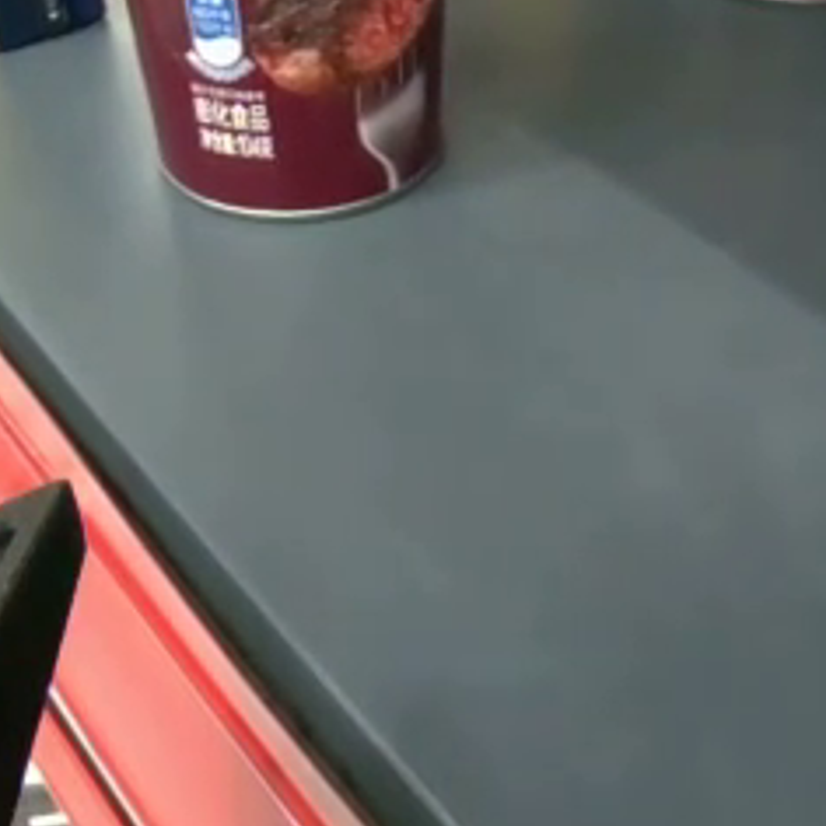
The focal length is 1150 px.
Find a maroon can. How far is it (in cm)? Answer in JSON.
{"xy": [285, 15], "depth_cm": 22.8}
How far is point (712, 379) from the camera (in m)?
0.226
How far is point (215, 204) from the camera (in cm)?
26.3
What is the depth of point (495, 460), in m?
0.211
